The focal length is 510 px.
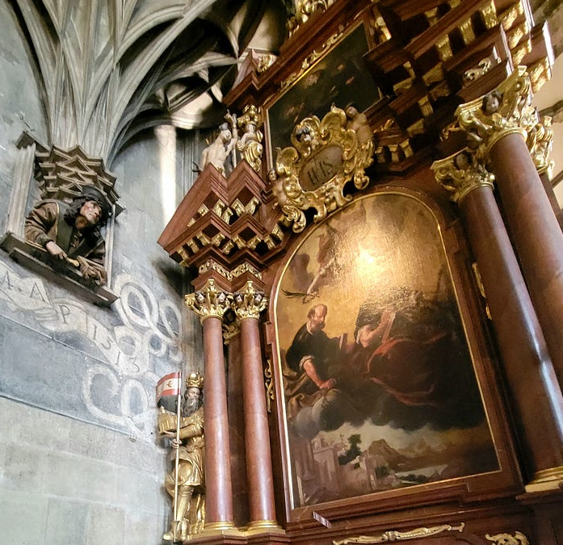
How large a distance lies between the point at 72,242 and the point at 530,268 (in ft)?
15.0

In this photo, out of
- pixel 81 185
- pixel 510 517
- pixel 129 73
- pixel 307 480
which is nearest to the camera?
pixel 510 517

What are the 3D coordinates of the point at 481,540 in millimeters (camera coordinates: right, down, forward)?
(1416, 1903, 3660)

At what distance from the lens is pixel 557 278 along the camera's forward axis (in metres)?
3.48

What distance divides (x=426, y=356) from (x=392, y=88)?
9.04 feet

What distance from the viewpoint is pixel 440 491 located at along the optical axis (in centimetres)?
390

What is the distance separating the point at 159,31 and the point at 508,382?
693 cm

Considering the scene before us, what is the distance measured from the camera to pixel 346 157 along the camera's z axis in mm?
5735

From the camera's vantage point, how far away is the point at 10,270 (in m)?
4.91

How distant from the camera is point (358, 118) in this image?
19.0ft

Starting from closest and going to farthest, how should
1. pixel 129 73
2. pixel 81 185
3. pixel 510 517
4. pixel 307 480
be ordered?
pixel 510 517 < pixel 307 480 < pixel 81 185 < pixel 129 73

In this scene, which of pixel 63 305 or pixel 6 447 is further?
pixel 63 305

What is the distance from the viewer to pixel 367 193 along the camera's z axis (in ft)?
18.3

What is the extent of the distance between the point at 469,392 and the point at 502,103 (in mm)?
2349

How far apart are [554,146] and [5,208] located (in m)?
8.53

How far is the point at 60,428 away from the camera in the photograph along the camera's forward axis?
4.67 m

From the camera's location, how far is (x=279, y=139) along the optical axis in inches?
276

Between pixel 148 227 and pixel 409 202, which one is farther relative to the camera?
pixel 148 227

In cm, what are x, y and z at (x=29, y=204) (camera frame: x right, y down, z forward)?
(-269, -72, 550)

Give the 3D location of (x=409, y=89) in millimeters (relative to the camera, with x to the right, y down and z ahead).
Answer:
(1230, -1755, 4919)

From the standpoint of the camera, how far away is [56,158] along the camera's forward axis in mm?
5836

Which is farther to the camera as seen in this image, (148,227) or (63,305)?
(148,227)

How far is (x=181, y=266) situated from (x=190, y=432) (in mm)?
2574
